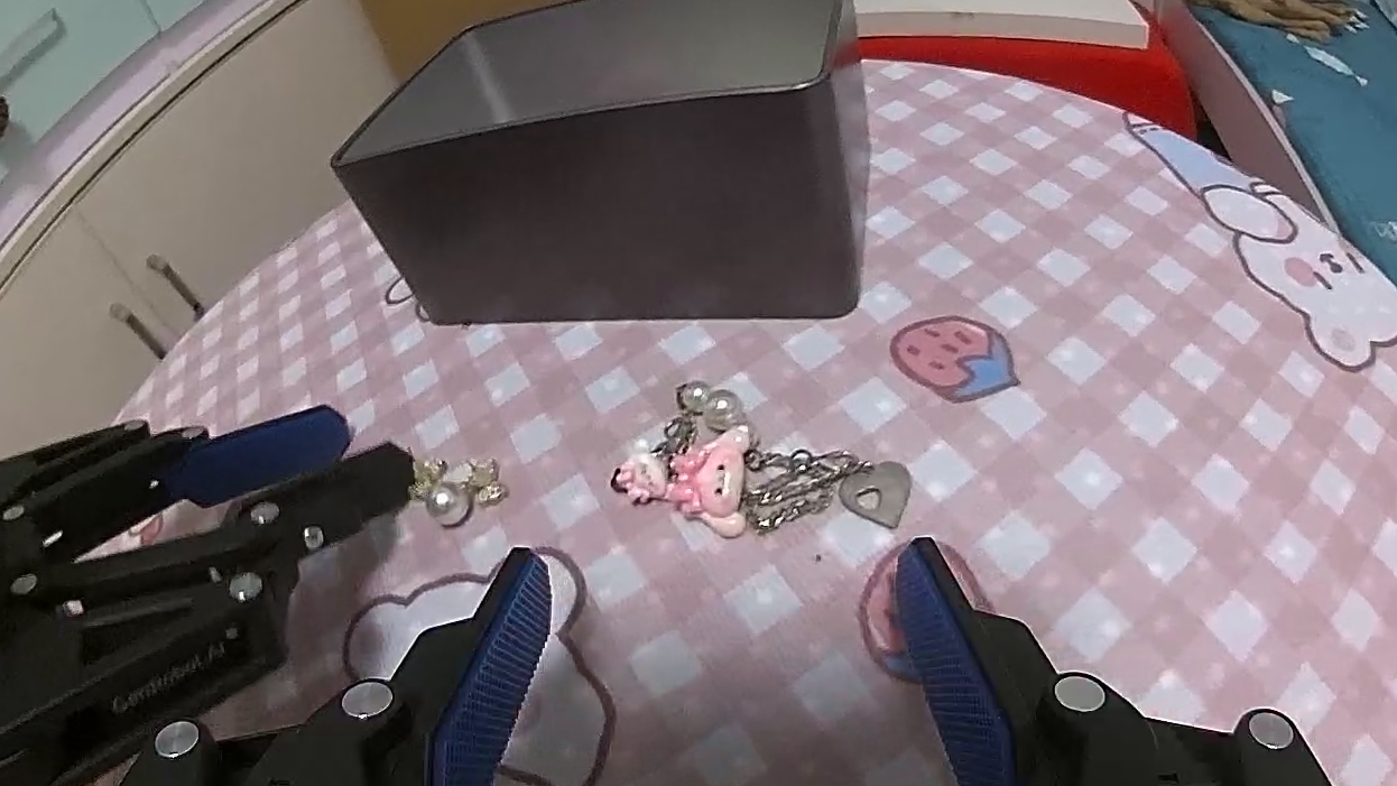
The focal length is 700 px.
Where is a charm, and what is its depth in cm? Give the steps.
Pixel: (705, 490)
Opposite edges: (670, 479), (745, 482)
Apparent size = √((745 - 670)² + (482 - 479)²) = 75 px
True size ≈ 1.7 cm
Depth = focal length · true size / apparent size = 700 · 1.7 / 75 = 15.9 cm
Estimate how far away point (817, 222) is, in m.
0.159
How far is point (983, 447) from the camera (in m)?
0.149
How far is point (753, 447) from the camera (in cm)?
16.0
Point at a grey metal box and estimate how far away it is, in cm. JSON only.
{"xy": [662, 151], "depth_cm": 15.0}
